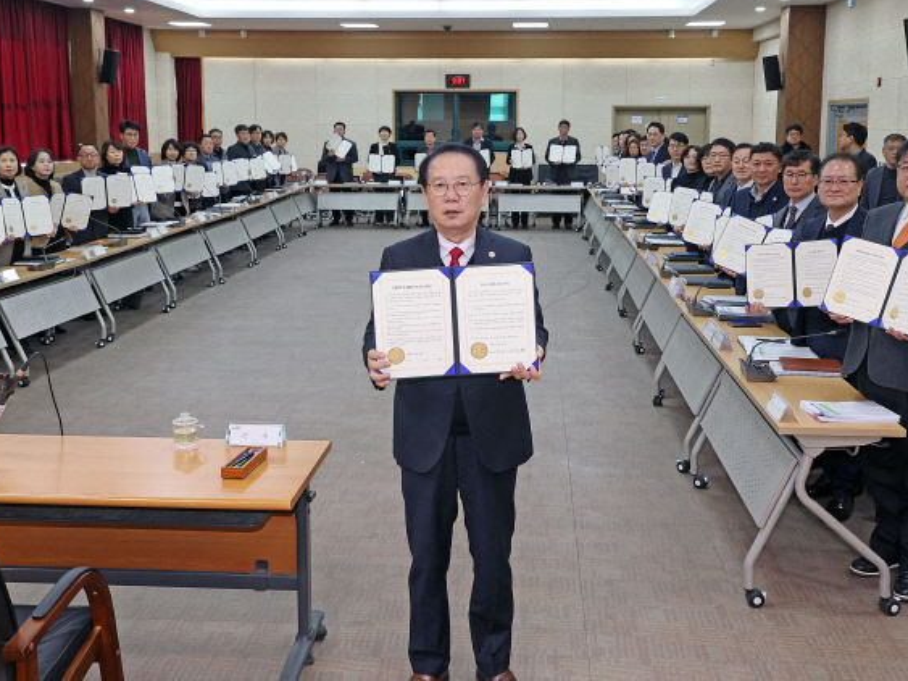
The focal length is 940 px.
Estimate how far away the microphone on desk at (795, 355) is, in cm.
364.4
